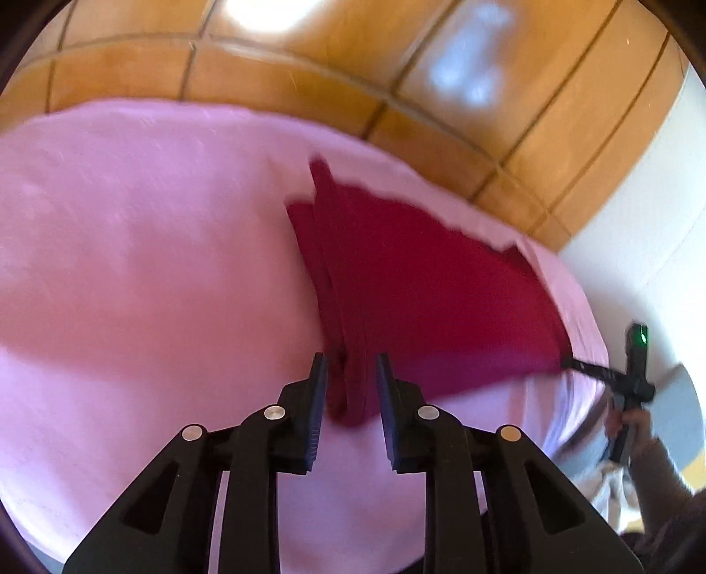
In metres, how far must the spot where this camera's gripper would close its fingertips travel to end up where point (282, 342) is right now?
0.065

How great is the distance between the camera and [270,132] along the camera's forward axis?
357 mm

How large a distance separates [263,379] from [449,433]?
12.1cm

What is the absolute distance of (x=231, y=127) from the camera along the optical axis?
320mm

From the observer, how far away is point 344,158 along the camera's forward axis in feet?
1.367

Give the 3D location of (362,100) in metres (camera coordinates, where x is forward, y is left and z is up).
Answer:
(0.445, -0.015, 0.384)

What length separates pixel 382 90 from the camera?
430 millimetres

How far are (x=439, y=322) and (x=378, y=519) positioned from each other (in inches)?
6.42

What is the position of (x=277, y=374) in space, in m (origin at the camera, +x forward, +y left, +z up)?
(0.160, 0.048, -0.051)

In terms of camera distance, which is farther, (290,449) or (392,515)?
(392,515)

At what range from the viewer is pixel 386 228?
26.9 centimetres

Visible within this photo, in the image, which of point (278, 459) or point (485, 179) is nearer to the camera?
point (278, 459)

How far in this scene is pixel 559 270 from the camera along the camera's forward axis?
2.573ft

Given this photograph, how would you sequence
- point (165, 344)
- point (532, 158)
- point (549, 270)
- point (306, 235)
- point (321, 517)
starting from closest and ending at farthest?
point (321, 517), point (165, 344), point (306, 235), point (532, 158), point (549, 270)

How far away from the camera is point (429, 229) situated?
0.990 ft

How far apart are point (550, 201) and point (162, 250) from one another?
1.069 metres

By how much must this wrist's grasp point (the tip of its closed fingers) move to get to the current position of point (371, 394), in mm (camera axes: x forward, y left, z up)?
(38, -12, -33)

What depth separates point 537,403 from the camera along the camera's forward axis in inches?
10.44

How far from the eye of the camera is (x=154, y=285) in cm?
15.0

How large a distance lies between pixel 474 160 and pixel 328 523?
2.480ft

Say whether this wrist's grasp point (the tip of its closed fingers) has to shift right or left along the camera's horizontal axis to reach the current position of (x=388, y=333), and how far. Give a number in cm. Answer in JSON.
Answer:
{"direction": "right", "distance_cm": 2.5}

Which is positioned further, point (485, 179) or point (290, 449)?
point (485, 179)

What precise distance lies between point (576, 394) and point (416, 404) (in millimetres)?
467

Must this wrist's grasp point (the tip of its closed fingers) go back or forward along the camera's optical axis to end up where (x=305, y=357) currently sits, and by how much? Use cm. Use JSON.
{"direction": "forward", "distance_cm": 4.6}

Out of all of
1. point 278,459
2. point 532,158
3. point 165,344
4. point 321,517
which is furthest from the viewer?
point 532,158

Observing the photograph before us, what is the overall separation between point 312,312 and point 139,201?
19.2 centimetres

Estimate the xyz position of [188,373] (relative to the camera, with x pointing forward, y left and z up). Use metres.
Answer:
(0.132, 0.097, -0.047)
